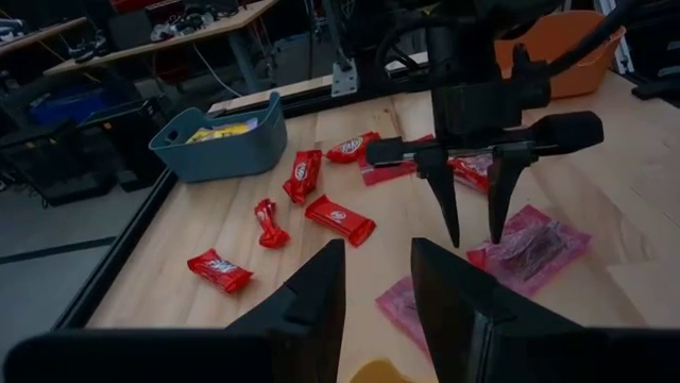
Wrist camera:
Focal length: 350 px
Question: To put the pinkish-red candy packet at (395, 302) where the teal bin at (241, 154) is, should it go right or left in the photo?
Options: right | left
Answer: left

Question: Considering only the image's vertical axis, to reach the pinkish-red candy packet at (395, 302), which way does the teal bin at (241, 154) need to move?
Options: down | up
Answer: down

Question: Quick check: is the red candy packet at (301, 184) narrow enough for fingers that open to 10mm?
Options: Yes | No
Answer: No

